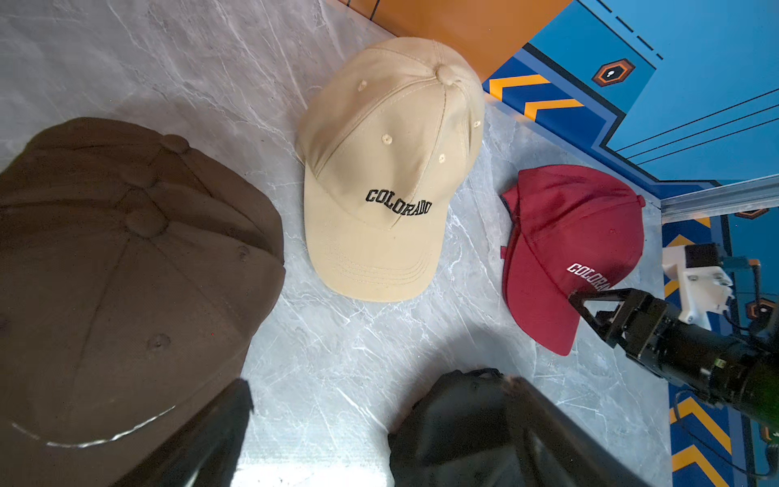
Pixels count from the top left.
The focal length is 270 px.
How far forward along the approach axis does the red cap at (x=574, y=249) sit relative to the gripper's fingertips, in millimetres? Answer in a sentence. The approach depth from the fingertips to the red cap at (x=574, y=249) is about 267 millimetres.
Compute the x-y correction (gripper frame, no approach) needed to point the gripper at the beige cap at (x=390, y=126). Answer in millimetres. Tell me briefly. It's 8 millimetres to the right and 64 millimetres up.
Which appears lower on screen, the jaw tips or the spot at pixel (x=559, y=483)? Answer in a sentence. In the frame, the spot at pixel (x=559, y=483) appears lower than the jaw tips.
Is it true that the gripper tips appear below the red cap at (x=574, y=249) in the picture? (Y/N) Y.
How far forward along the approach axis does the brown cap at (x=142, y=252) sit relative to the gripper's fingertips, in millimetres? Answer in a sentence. The approach depth from the fingertips to the brown cap at (x=142, y=252) is about 60 millimetres.
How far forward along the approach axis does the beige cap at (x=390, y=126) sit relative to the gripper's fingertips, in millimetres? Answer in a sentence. The approach depth from the fingertips to the beige cap at (x=390, y=126) is about 180 millimetres.
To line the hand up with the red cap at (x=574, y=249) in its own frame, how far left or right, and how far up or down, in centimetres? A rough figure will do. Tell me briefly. Go 27 centimetres to the right and 9 centimetres down.
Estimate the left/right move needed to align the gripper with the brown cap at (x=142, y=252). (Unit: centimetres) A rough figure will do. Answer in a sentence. Centering the tool tip on the brown cap at (x=142, y=252) calls for a sideways translation of 12 centimetres to the left.
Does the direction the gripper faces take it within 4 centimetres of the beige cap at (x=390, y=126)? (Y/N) N
